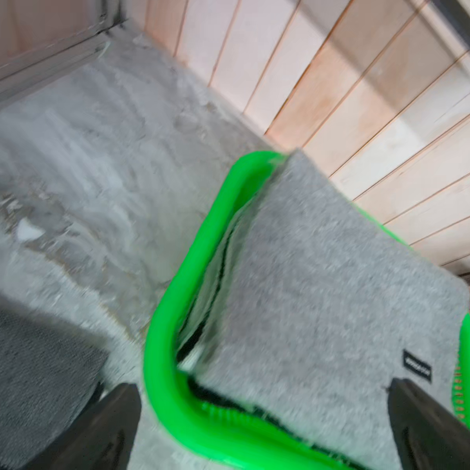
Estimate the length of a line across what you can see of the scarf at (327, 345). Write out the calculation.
Physical size ≈ 19.5 cm
Endpoints: (285, 426), (386, 234)
Size in the image = √((386 − 285)² + (426 − 234)²) = 217 px
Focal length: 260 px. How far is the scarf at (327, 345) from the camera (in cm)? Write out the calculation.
Distance = focal length × physical size / size in the image = 260 × 19.5 / 217 = 23.4 cm
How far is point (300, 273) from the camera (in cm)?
23.1
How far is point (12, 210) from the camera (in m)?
0.241
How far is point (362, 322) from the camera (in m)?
0.250
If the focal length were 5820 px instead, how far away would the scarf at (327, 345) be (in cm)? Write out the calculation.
Distance = focal length × physical size / size in the image = 5820 × 19.5 / 217 = 523.0 cm
